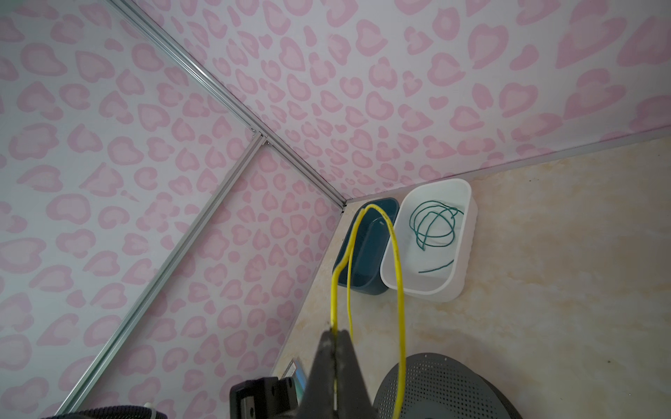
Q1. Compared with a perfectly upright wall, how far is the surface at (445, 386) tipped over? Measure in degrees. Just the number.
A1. 89

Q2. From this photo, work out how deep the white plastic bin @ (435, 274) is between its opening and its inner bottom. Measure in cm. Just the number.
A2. 6.2

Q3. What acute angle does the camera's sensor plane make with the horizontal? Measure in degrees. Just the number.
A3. 63

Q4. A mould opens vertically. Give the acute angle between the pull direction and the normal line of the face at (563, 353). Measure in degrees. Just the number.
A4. 0

